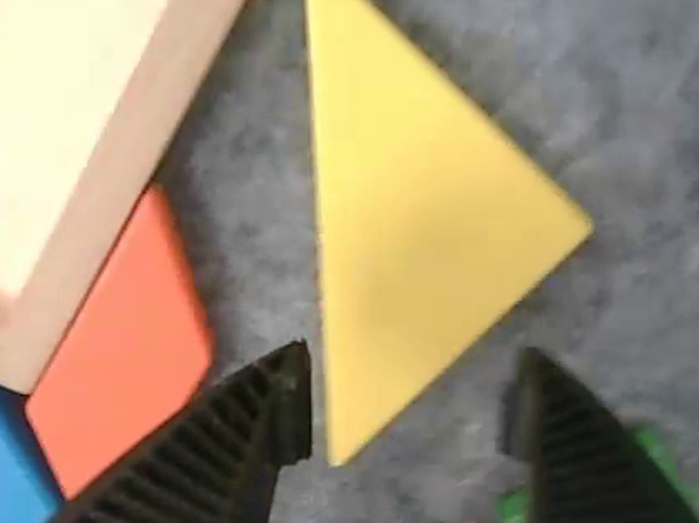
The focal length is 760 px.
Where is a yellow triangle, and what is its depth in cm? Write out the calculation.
Pixel: (442, 223)
Endpoints: (318, 207), (563, 195)
Span in pixels = √((563 − 318)² + (207 − 195)²) = 245 px
Physical span ≈ 4.3 cm
Depth = focal length × physical span ÷ span in pixels = 760 × 4.3 ÷ 245 = 13.3 cm
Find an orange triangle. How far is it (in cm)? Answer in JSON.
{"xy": [129, 363], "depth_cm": 14.7}
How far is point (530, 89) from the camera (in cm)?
13.9
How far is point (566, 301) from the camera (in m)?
0.154
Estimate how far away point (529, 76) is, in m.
0.138
